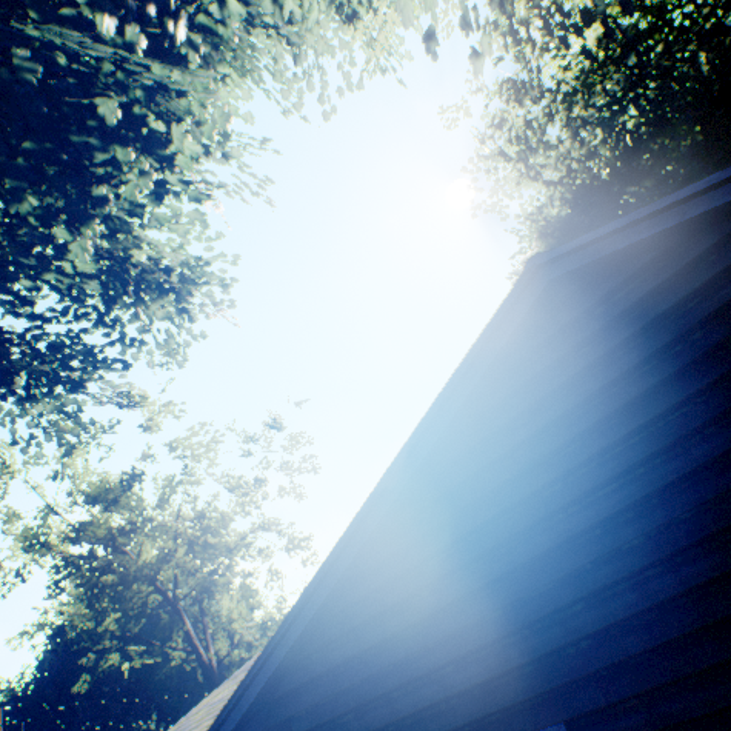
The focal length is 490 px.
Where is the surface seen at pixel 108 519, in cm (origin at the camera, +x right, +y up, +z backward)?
(-1081, -657, -2092)

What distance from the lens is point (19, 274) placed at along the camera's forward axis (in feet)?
56.6

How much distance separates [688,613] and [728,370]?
182cm

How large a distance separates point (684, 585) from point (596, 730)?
1316mm

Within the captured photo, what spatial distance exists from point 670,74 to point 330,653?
682 inches

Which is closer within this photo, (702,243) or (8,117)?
(702,243)

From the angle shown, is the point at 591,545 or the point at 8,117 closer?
the point at 591,545

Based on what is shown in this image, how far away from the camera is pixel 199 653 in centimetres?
2143

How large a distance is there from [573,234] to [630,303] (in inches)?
566

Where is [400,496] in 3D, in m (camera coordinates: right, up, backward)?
(0.35, -1.28, -4.71)

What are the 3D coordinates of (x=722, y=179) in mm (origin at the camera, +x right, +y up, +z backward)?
(2507, 1294, -3431)

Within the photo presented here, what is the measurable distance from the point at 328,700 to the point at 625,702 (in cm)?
313

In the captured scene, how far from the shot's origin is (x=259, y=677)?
17.2 feet

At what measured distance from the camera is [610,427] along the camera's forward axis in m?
4.05

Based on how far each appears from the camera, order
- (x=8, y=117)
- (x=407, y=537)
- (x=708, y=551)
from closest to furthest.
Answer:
(x=708, y=551) → (x=407, y=537) → (x=8, y=117)

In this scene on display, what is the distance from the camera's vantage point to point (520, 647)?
4.05 meters

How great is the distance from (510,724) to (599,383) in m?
3.00

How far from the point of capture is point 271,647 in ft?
16.8

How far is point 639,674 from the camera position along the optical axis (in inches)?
136

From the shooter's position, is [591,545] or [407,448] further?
[407,448]

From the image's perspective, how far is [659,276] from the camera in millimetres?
4105

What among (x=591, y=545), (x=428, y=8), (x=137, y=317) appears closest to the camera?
(x=591, y=545)

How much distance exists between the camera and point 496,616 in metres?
4.26
